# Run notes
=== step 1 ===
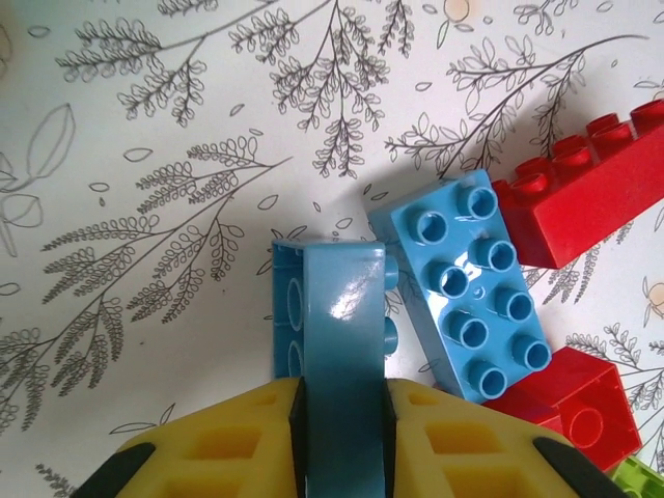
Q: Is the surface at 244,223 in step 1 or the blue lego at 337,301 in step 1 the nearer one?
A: The blue lego at 337,301 in step 1 is nearer.
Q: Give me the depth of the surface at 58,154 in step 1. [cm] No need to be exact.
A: It's roughly 10 centimeters from the lens.
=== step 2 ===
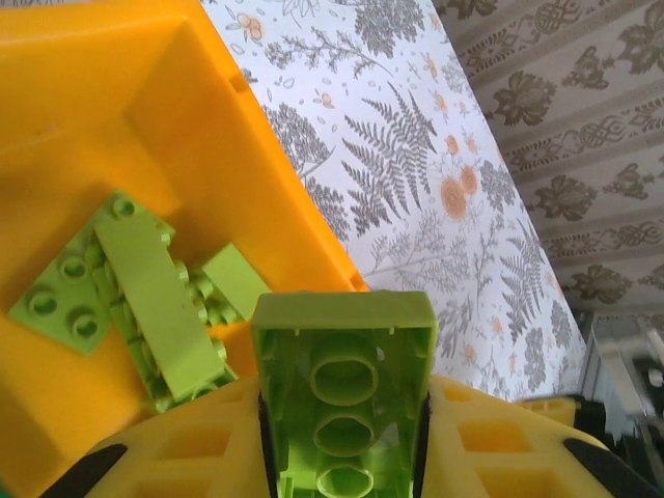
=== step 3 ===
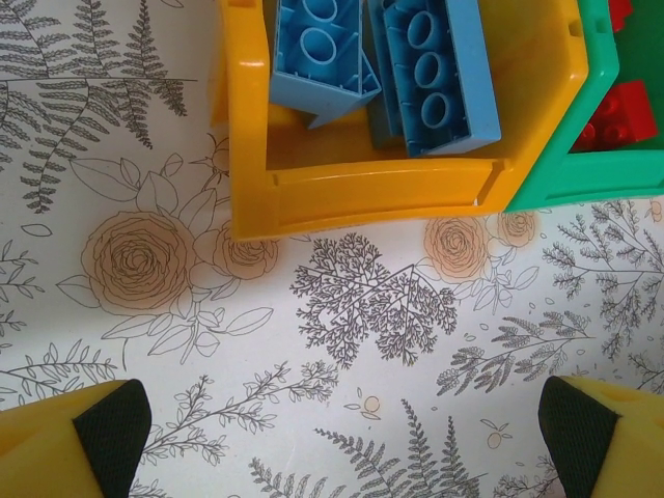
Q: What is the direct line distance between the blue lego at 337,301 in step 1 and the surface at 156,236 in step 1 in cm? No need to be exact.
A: Just about 6 centimeters.
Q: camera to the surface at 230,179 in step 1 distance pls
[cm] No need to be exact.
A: It's roughly 11 centimeters from the lens.
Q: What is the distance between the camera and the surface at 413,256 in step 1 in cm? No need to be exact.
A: Around 11 centimeters.
